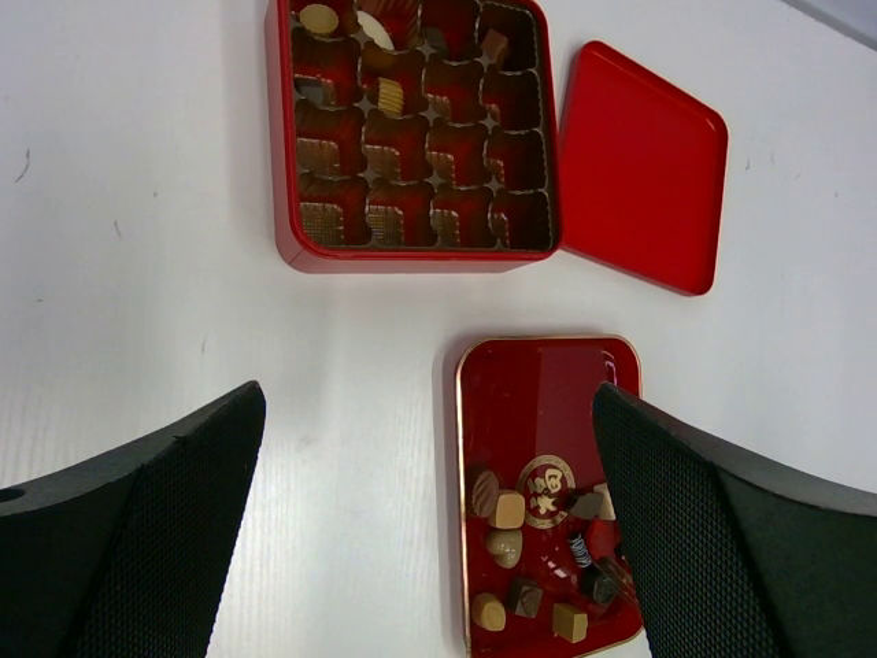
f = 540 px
Is the statement 'the lid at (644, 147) is to the left of the gripper, as the camera sees it' true or false?
[A] true
[B] false
[B] false
Do you disagree or agree: the gripper isn't to the right of the lid in the wrist camera image.
[A] agree
[B] disagree
[A] agree
